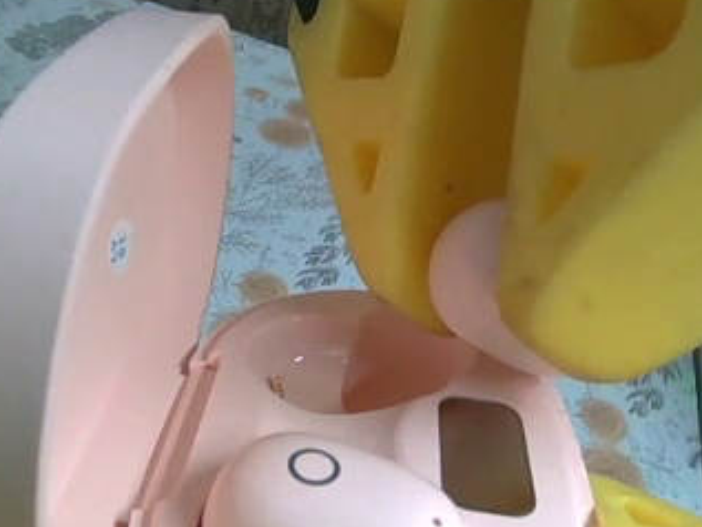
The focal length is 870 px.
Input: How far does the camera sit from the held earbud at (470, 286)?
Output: 8 cm
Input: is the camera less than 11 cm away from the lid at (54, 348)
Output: Yes
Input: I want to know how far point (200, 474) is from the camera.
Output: 7 cm
